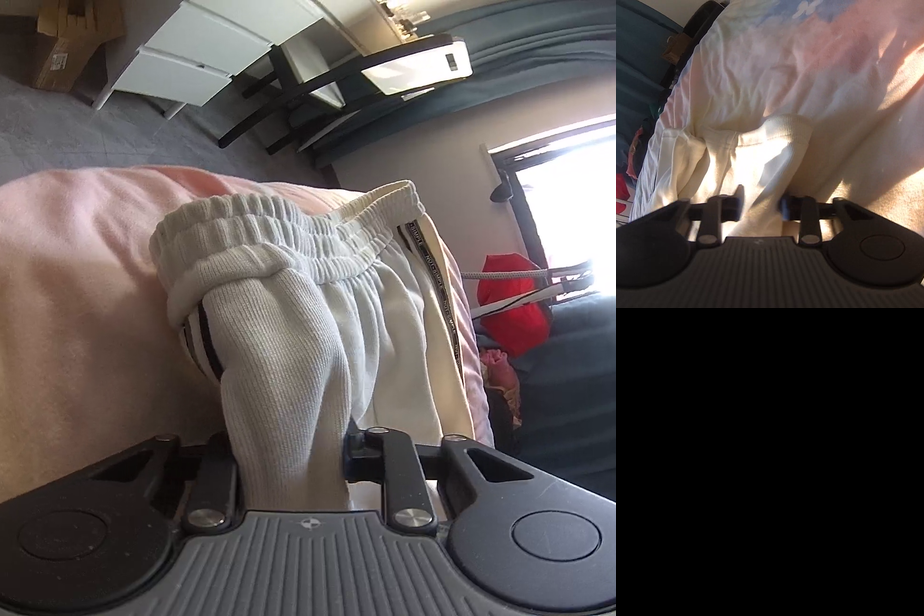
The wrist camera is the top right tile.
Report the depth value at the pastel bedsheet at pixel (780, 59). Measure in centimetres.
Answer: 23.4 cm
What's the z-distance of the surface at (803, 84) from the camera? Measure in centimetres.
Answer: 19.0 cm
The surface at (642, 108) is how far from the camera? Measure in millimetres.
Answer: 1262 mm
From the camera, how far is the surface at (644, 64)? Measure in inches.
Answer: 46.3 in
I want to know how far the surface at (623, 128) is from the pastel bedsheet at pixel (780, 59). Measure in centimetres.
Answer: 161.0 cm
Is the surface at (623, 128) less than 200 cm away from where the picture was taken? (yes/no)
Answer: yes
